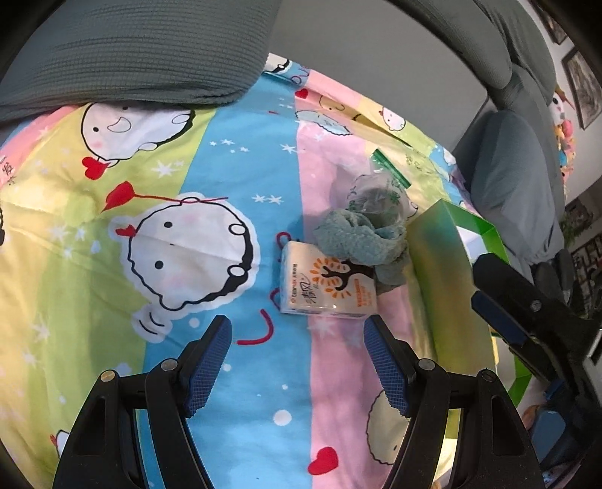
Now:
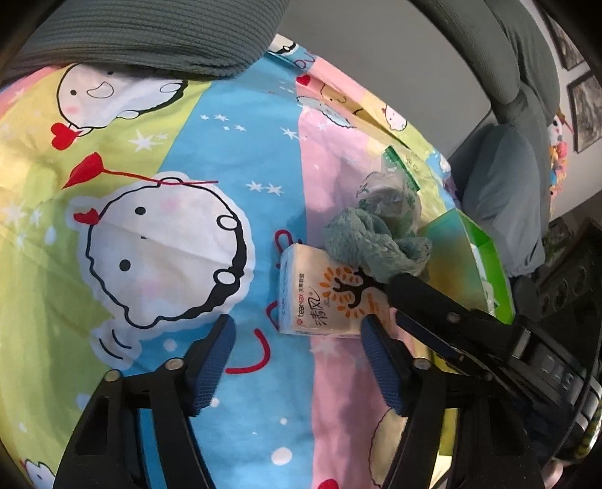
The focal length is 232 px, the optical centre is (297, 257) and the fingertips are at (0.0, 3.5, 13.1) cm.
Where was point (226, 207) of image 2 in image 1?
[236, 217]
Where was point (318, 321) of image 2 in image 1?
[308, 300]
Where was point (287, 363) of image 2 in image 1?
[287, 338]
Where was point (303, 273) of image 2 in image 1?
[296, 263]
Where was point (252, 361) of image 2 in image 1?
[258, 335]
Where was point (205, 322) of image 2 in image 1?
[221, 303]
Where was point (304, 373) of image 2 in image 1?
[302, 346]
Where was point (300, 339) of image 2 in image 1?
[298, 318]
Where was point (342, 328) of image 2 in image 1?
[330, 306]
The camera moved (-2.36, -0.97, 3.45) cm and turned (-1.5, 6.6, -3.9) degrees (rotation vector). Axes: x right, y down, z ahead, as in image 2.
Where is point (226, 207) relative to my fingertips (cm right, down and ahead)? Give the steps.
In image 1: (236, 217)
Lens distortion: small
Without the rotation = (236, 217) rotated by (1.5, -6.6, 3.9) degrees = (209, 204)
Parallax in x = 209 - 226 = -17 px
Pixels from centre = 209 - 297 = -88 px
Depth = (focal length * move right - pixels from centre * move ahead) / parallax = (232 * (-2.36) - (-88) * 3.45) / (-17) = (-547.52 - (-303.6)) / (-17) = -243.92 / (-17) = 14.3 cm
Right of the camera ~ -4.6 cm
Down from the camera ~ -3.3 cm
Offset = (right, down, depth) - fingertips = (-4.6, -3.3, 14.3) - (0.0, 3.5, 13.1) = (-4.6, -6.8, 1.2) cm
If I closed now, would that point be between the fingertips? no
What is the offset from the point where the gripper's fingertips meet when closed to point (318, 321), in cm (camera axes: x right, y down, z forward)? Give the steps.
In image 1: (308, 300)
Lens distortion: small
Without the rotation = (308, 300) rotated by (1.5, -6.6, 3.9) degrees = (279, 294)
Parallax in x = 279 - 318 = -39 px
Pixels from centre = 279 - 297 = -18 px
Depth = (focal length * move right - pixels from centre * move ahead) / parallax = (232 * (-2.36) - (-18) * 3.45) / (-39) = (-547.52 - (-62.1)) / (-39) = -485.42 / (-39) = 12.4 cm
Right of the camera ~ 1.1 cm
Down from the camera ~ 3.6 cm
Offset = (right, down, depth) - fingertips = (1.1, 3.6, 12.4) - (0.0, 3.5, 13.1) = (1.1, 0.1, -0.7) cm
If I closed now, would that point be between the fingertips? yes
